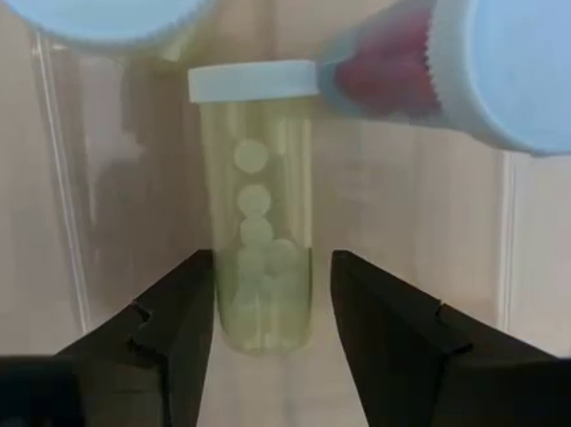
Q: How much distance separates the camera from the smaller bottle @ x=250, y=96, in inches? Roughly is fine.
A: The estimated depth of the smaller bottle @ x=250, y=96 from the camera is 3 inches.
